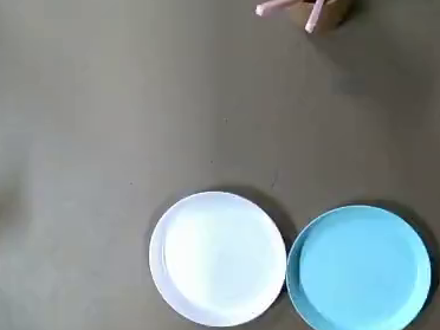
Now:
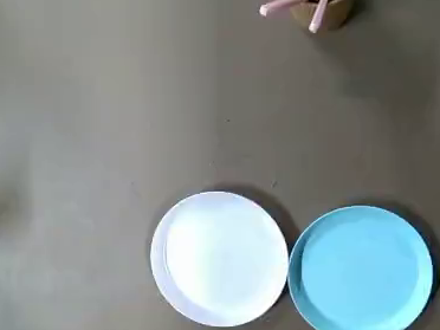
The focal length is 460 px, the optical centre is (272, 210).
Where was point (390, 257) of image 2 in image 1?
[389, 257]
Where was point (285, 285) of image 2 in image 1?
[283, 285]
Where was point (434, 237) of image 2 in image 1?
[432, 237]
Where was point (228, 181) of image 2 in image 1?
[227, 182]
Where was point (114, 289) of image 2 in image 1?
[112, 289]
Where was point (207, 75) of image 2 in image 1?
[205, 75]
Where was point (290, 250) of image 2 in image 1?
[288, 250]
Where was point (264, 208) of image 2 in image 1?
[262, 209]
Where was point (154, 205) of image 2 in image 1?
[152, 205]
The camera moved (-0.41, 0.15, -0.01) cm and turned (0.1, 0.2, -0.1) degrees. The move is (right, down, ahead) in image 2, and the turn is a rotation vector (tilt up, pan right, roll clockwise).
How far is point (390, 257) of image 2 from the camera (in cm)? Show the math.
Match in image 1: (389, 257)
Lens distortion: small
With the camera's turn undone = (389, 257) rotated by (-0.1, -0.2, 0.1) degrees = (387, 258)
Shift in x = 387 - 390 = -3 px, too small to triangulate
Depth by eye ≈ 59.1 cm
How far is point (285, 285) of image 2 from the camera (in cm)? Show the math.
Match in image 1: (283, 285)
Lens distortion: small
With the camera's turn undone = (283, 285) rotated by (-0.1, -0.2, 0.1) degrees = (281, 286)
Shift in x = 281 - 285 = -4 px, too small to triangulate
Depth by eye ≈ 61.8 cm
